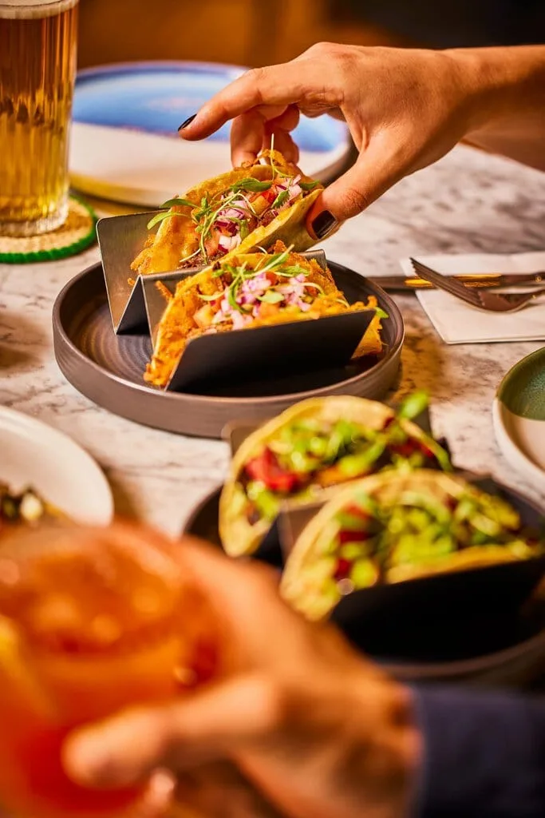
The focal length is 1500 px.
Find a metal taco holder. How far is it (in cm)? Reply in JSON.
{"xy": [217, 346], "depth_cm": 92.8}
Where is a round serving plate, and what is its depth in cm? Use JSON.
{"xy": [223, 405], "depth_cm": 91.7}
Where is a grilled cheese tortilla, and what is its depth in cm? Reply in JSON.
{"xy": [250, 303], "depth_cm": 97.5}
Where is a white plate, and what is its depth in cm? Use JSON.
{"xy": [151, 138], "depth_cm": 135.9}
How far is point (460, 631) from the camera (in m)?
0.768
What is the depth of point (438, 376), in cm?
103.2
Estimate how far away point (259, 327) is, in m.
0.933
